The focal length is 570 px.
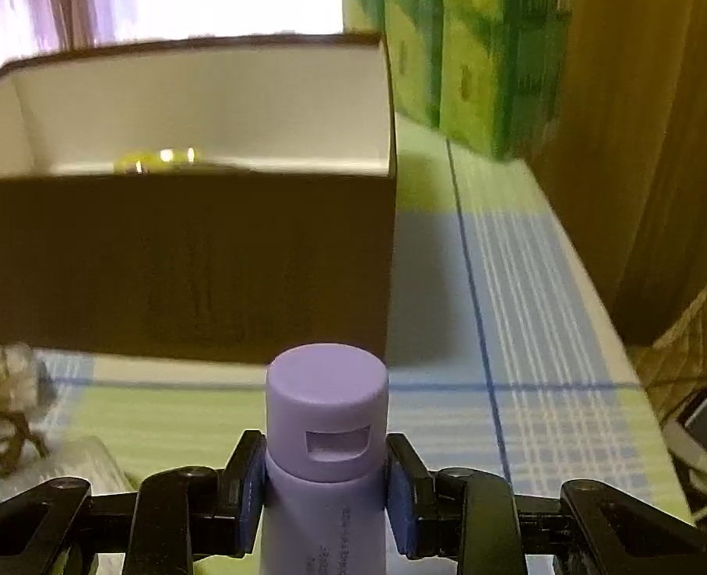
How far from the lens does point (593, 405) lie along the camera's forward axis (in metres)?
0.297

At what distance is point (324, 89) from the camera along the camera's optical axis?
1.518 ft

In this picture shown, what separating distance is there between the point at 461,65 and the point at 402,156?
0.331 ft

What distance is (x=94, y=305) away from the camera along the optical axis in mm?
295

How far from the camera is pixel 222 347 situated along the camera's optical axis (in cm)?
31.2

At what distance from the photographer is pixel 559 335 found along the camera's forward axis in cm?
34.1

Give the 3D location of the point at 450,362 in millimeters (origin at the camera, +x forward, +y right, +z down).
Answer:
(323, 54, 42)

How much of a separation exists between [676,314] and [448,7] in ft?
2.245

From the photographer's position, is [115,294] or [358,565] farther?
[115,294]

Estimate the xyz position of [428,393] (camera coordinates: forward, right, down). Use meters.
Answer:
(0.306, 0.040, 0.056)

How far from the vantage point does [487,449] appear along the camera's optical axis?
276 millimetres

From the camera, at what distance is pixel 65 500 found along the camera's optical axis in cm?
8.0

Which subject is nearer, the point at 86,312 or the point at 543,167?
the point at 86,312

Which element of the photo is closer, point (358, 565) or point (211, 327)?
point (358, 565)

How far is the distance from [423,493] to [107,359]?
0.272 metres

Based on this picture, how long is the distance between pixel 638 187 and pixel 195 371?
68.5cm

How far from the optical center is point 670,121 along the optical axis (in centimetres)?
68.8
